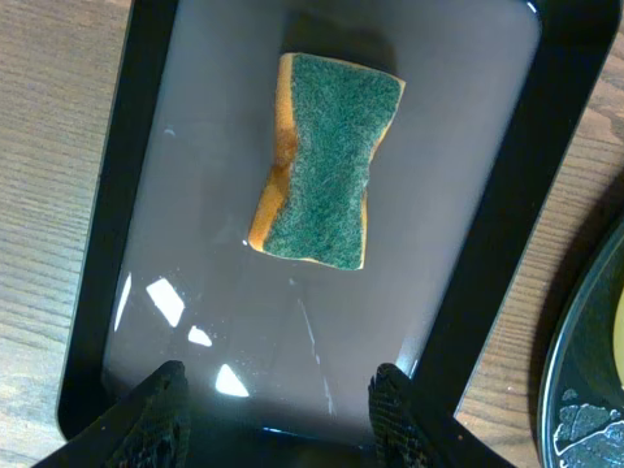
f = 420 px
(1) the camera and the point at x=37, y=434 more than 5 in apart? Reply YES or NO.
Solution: YES.
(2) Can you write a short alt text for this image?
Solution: A green and orange-yellow sponge lies in a dark rectangular tray on a wooden surface.
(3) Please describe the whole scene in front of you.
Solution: A black-rimmed tray with a grey, shiny-looking base sits on a wood-grain surface, and a sponge with a green scouring side and orange-yellow sides lies in its upper half. Bright reflections show in the lower part of the tray, near two black gripper fingers. At the right edge, part of a dark round dish is visible with something yellowish and a whitish patch in it.
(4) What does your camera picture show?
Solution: It shows a scouring sponge with a green top resting in a dark tray, with two black gripper fingers at the bottom and part of a dark round dish on the right.
